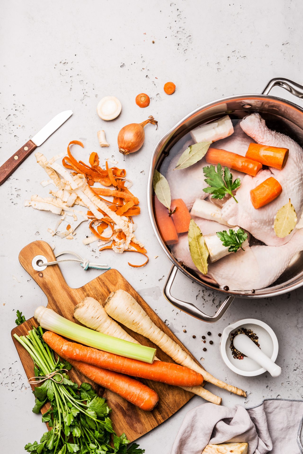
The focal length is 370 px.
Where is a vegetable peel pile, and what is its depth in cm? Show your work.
Pixel: (91, 201)
Opposite edges: (35, 154), (148, 259)
Span in the image = √((148 - 35)² + (259 - 154)²) = 154 px
Actual span ≈ 24.9 cm
Distance from the camera = focal length · actual span / span in the image = 370 · 24.9 / 154 = 59.8 cm
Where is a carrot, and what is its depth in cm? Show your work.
Pixel: (127, 363)
Opposite edges: (43, 338), (201, 382)
Span in the image = √((201 - 43)² + (382 - 338)²) = 164 px
Actual span ≈ 25.1 cm
Distance from the camera = focal length · actual span / span in the image = 370 · 25.1 / 164 = 56.6 cm
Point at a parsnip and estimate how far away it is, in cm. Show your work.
Pixel: (114, 329)
Opposite edges: (77, 305), (219, 404)
Span in the image = √((219 - 77)² + (404 - 305)²) = 173 px
Actual span ≈ 26.8 cm
Distance from the camera = focal length · actual span / span in the image = 370 · 26.8 / 173 = 57.3 cm
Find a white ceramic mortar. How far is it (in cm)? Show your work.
Pixel: (262, 341)
Opposite edges: (228, 366), (269, 327)
Span in the image = √((269 - 228)² + (366 - 327)²) = 57 px
Actual span ≈ 9.0 cm
Distance from the camera = focal length · actual span / span in the image = 370 · 9.0 / 57 = 58.4 cm
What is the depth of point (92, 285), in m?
0.598
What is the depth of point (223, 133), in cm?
52.7
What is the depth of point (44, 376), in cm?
56.7
